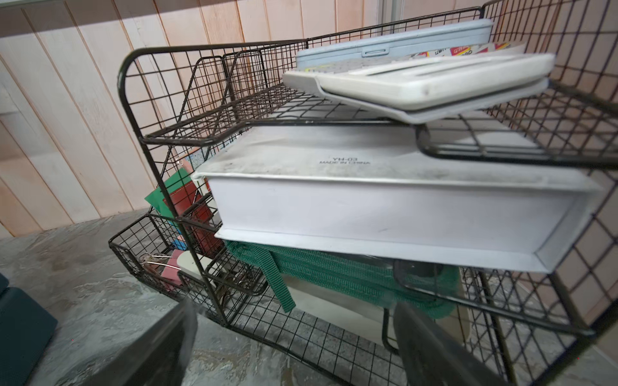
Q: What's the lateral misalignment of the white box at (384, 207) relative to the jaws? Roughly is fine.
A: 4 cm right.
Q: How far forward along the approach axis does the white box at (384, 207) sit relative to the gripper's fingertips? Roughly is fine.
A: Approx. 3 cm.
Q: In the wrist image, what vertical offset does the white box at (384, 207) have from the end effector's pointing axis? Roughly is fine.
A: 3 cm up.
